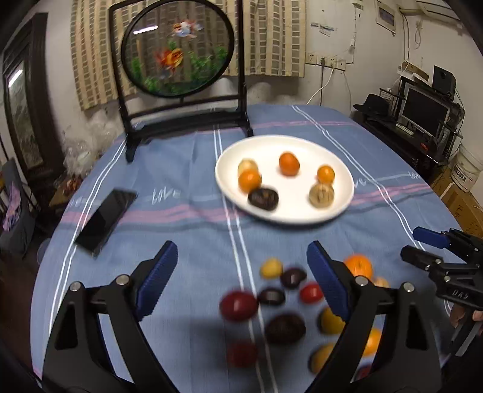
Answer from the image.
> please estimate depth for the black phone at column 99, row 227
10.1 inches
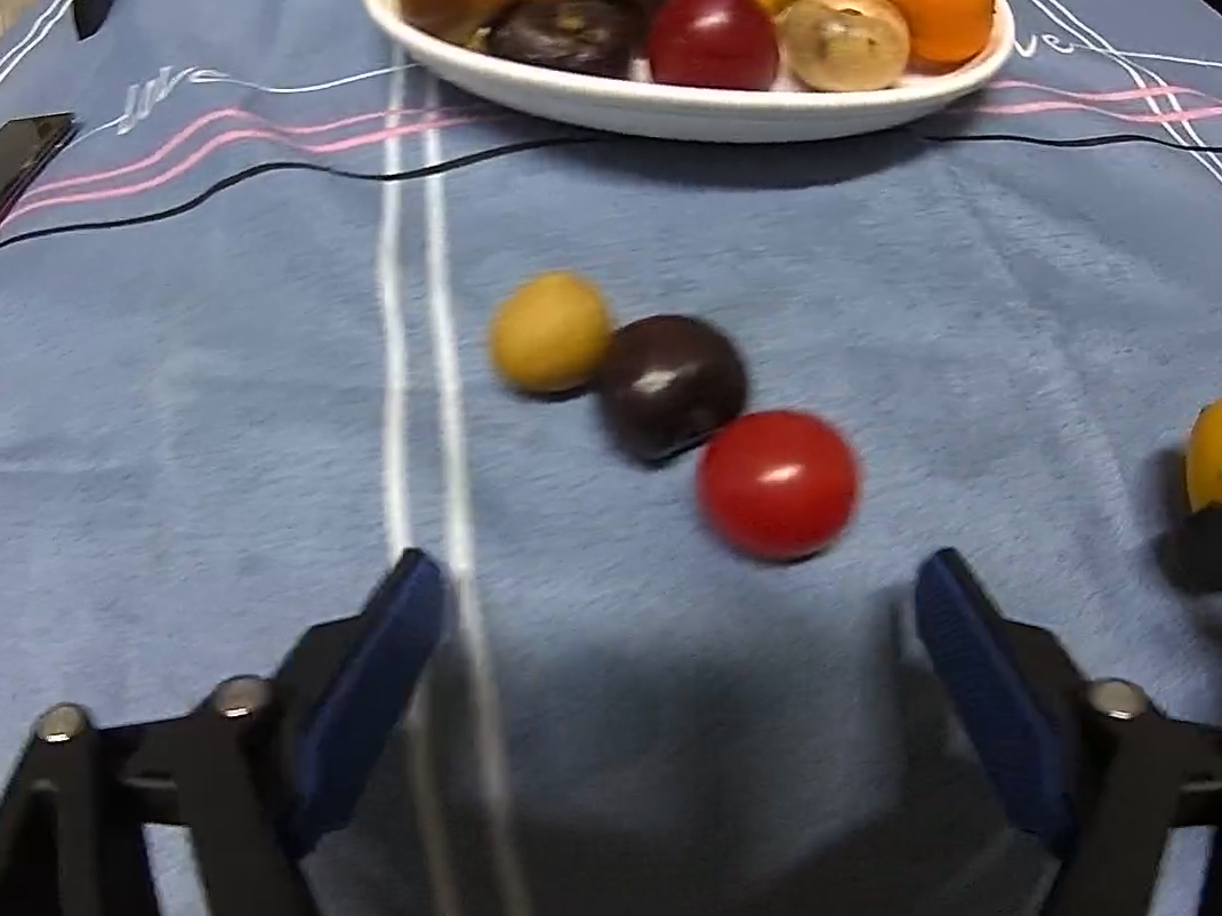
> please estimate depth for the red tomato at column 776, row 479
4.9 inches
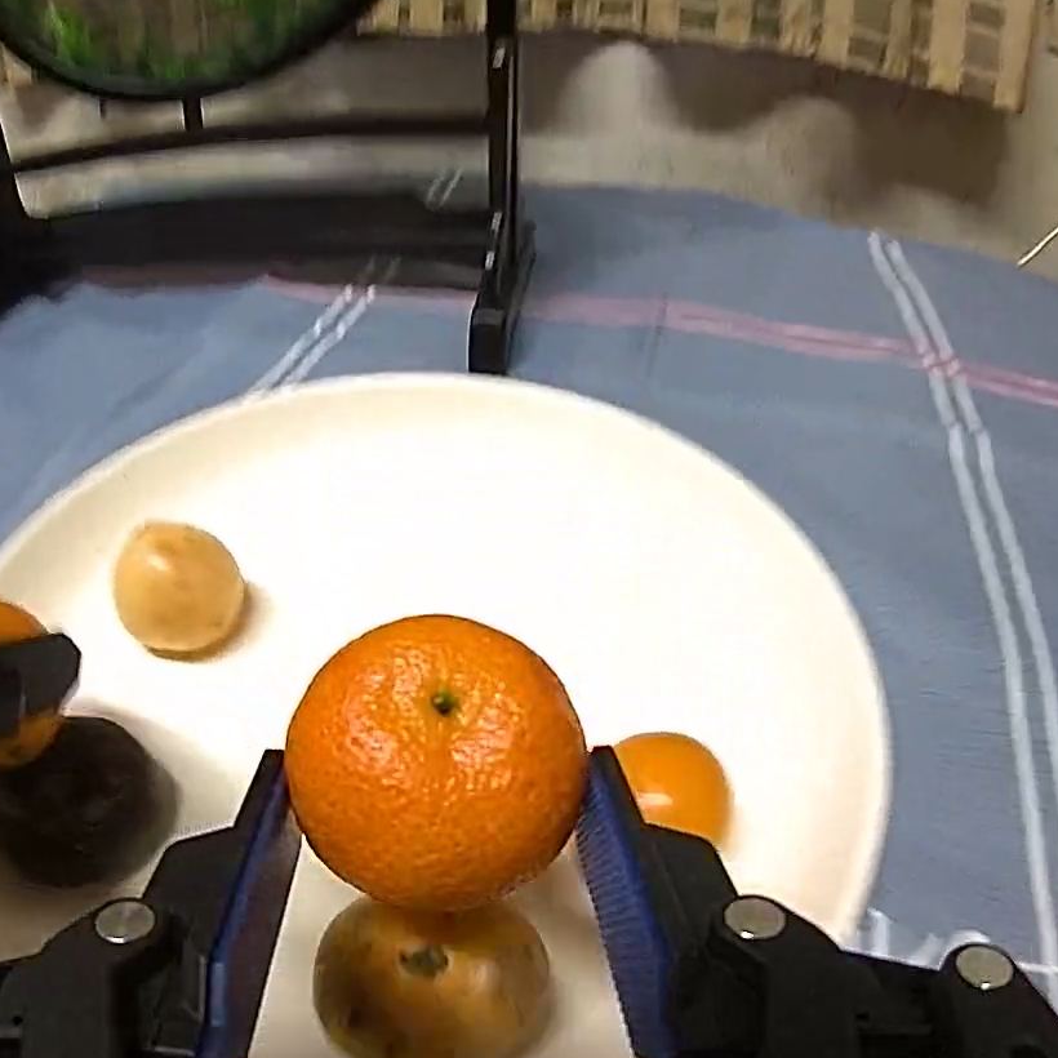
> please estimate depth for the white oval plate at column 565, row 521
10.0 inches
